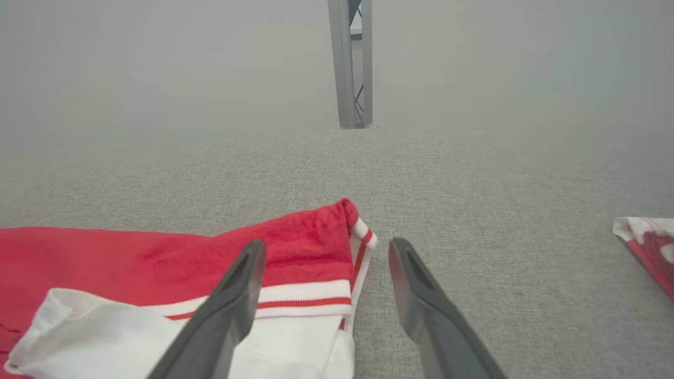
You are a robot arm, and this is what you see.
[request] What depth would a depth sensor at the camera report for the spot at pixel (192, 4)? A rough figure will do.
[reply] 55 centimetres
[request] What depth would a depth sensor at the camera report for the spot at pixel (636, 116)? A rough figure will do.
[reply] 58 centimetres
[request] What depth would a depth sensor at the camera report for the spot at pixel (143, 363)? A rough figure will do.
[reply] 12 centimetres
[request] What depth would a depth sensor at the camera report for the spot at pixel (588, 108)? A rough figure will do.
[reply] 59 centimetres
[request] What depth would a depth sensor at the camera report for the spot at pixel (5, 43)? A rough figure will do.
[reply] 60 centimetres
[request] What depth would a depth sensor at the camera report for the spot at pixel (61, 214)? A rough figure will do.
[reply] 26 centimetres
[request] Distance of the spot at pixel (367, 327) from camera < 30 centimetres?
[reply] yes
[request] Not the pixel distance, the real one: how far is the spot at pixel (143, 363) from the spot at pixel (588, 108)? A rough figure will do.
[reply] 76 centimetres
